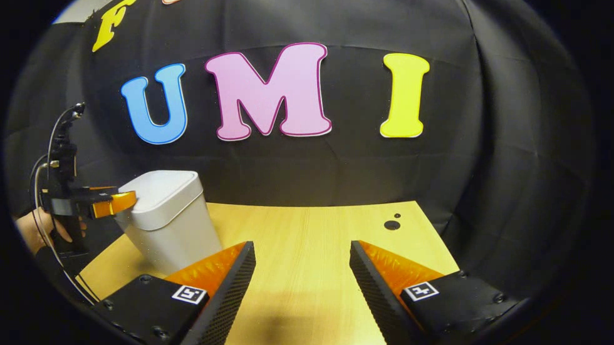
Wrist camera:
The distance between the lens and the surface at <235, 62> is 46.7 cm.
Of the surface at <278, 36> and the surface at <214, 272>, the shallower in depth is the surface at <214, 272>.
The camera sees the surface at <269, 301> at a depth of 36.8 cm.
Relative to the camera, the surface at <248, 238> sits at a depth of 59.3 cm.
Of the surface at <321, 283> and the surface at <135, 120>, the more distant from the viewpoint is the surface at <135, 120>.
